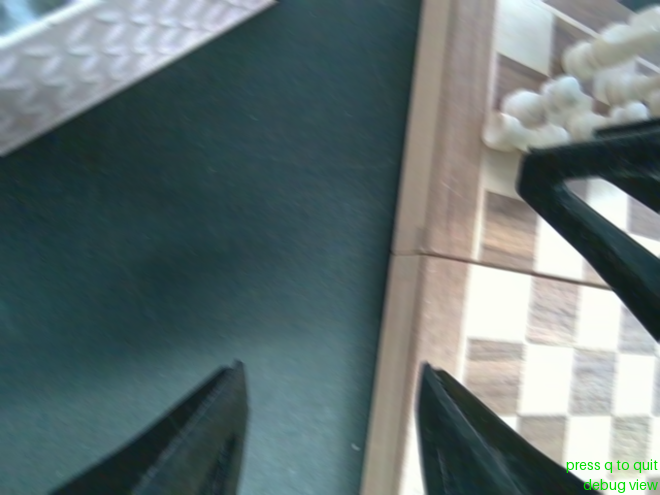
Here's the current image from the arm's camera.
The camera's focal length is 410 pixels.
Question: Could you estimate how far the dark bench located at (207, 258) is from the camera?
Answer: approximately 14.3 centimeters

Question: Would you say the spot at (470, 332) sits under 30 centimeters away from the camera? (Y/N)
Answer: Y

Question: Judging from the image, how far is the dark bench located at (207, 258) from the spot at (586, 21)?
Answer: approximately 20.4 centimeters

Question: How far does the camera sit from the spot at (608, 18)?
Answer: approximately 19.7 centimeters

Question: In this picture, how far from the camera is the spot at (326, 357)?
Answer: approximately 15.9 centimeters

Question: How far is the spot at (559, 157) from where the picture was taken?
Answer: approximately 12.2 centimeters

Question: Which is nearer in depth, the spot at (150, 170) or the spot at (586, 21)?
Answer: the spot at (150, 170)

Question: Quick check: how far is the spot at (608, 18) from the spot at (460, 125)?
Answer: approximately 11.5 centimeters

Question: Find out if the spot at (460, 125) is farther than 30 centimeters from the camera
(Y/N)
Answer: N

